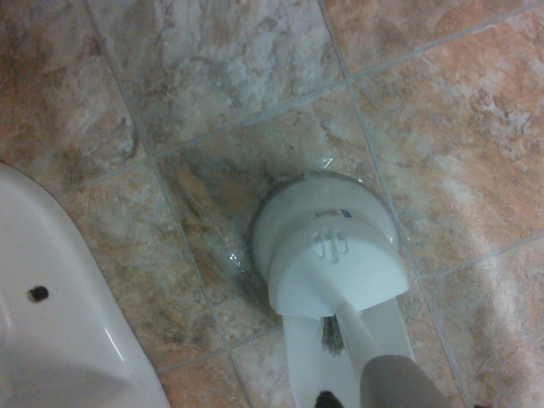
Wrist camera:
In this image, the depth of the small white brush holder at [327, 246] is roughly 324 millimetres.
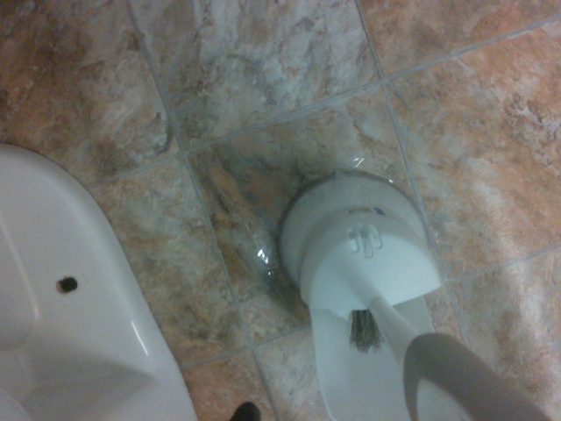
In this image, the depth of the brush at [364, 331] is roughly 403 millimetres.
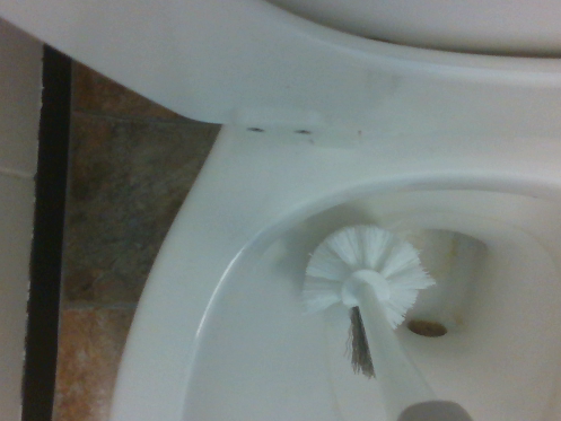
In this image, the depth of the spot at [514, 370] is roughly 510 millimetres.
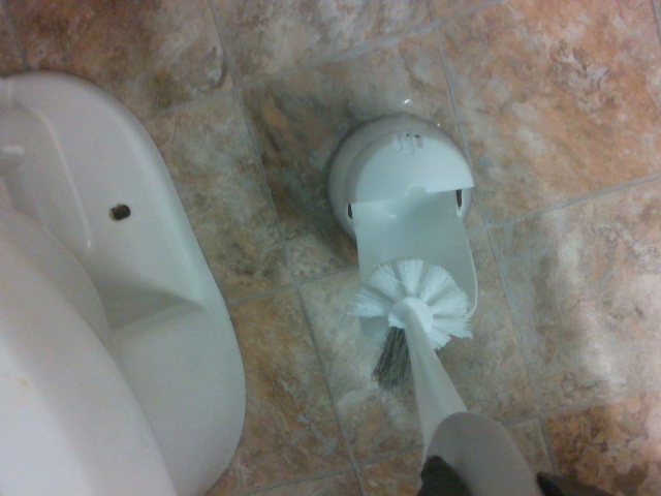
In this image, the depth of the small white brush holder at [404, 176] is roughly 431 millimetres.
